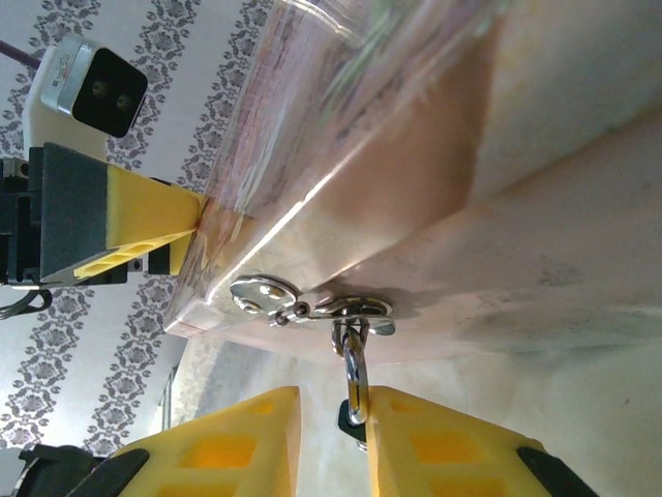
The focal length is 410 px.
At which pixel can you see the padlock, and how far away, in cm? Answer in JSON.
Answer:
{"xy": [355, 378], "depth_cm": 8.8}

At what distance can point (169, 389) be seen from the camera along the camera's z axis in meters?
0.708

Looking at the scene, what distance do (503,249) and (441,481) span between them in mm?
36

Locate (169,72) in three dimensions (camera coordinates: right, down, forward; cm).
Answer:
(-28.0, -31.0, 69.7)

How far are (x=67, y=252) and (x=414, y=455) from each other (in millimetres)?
165

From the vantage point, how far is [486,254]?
6.6 centimetres

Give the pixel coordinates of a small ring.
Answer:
(357, 309)

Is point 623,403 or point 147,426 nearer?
point 623,403

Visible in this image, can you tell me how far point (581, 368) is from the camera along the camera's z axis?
0.319 feet

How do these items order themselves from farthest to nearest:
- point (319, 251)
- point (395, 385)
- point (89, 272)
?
point (89, 272) → point (395, 385) → point (319, 251)

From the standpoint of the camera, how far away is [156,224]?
0.174 metres

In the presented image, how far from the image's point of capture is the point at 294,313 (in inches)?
3.83

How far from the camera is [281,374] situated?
0.878 ft

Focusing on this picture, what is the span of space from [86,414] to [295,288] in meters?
0.809

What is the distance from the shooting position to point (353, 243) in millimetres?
69

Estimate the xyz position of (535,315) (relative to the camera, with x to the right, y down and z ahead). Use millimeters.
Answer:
(43, 13, 86)

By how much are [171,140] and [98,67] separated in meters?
0.537

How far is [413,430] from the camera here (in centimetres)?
7.0

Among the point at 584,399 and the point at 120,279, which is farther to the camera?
the point at 120,279
